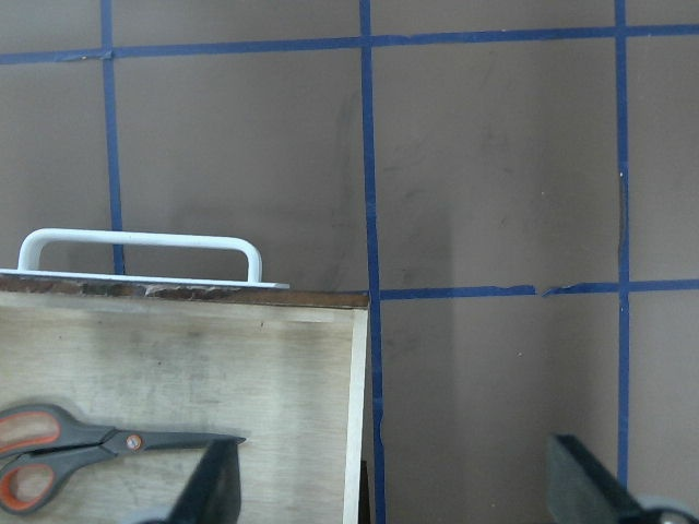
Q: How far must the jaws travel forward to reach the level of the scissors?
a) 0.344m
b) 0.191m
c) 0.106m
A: b
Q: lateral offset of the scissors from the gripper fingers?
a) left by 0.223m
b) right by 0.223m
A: a
